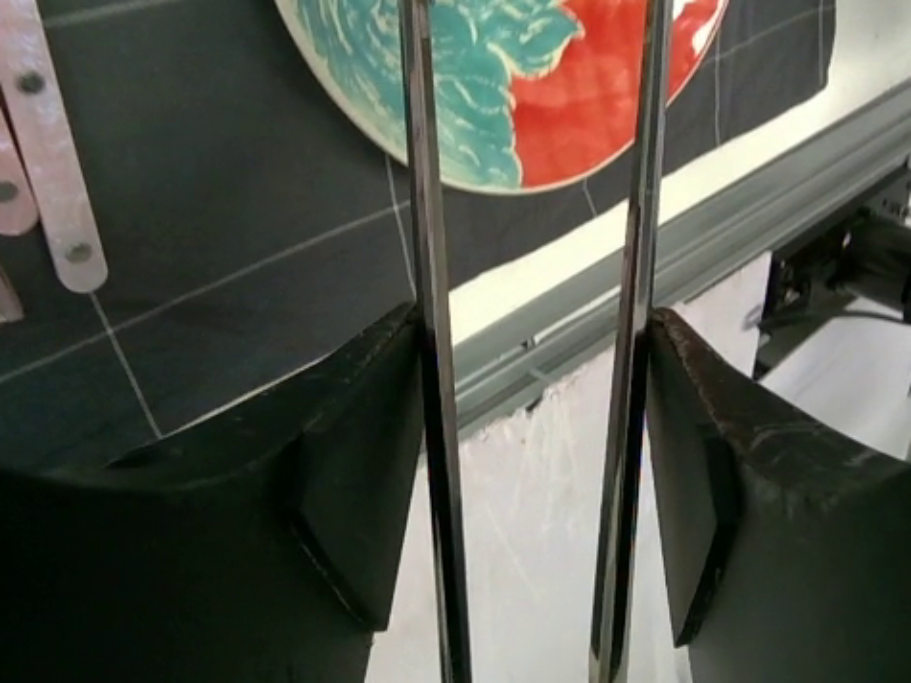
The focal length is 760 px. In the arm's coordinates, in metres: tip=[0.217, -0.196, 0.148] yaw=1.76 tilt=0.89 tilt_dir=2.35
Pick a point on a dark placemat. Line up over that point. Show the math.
Dark placemat: at (252, 215)
Spot straight below the gripper: (246, 168)
Gap right in the picture ~ -0.001 m
Gap up in the picture ~ -0.016 m
Picture right, in the arm's axes = (cos(yaw), sin(yaw)) = (cos(1.76), sin(1.76)) = (-0.188, 0.982)
Picture up, in the arm's axes = (-sin(yaw), cos(yaw)) = (-0.982, -0.188)
Move = gap right * picture right + gap up * picture up = -0.001 * (-0.188, 0.982) + (-0.016) * (-0.982, -0.188) = (0.016, 0.002) m
Target = tip + move = (0.217, -0.196) + (0.016, 0.002) = (0.233, -0.194) m
Length of the move = sqrt(0.016**2 + 0.002**2) = 0.016 m
Lined up before moving (within 0.02 m)? 0.016 < 0.02, so yes
